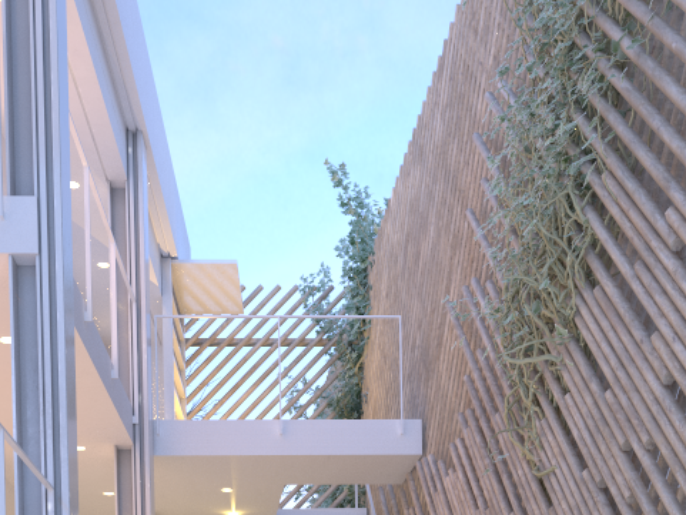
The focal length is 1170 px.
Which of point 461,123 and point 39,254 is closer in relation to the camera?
point 39,254

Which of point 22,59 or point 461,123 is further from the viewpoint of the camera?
point 461,123

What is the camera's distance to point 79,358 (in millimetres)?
4584

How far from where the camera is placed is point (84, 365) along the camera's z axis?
183 inches

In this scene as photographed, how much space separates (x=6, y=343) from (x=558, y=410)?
1.94m

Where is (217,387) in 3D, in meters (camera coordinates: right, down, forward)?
(-0.79, 0.74, 7.83)

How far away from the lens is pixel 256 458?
5.75m

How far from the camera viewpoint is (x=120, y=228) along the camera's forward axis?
19.7ft

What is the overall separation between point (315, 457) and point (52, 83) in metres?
2.25

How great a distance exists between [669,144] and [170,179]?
4353 mm

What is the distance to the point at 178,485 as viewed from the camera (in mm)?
6166

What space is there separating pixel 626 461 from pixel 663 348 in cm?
31

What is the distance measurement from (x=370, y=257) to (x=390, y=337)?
94 centimetres

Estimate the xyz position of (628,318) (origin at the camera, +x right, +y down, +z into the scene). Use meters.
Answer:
(0.71, 0.14, 3.16)

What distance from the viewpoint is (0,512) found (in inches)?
116

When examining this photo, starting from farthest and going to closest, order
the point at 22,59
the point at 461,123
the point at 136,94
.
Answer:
1. the point at 136,94
2. the point at 461,123
3. the point at 22,59

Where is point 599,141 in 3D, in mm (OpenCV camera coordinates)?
(677, -274, 3553)

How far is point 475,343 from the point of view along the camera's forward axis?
16.4 feet

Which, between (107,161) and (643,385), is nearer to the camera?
(643,385)

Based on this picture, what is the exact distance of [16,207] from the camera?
389cm

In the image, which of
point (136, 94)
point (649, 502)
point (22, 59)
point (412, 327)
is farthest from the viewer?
point (412, 327)

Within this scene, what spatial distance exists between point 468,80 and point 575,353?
208cm

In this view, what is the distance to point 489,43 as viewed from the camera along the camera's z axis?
5142mm
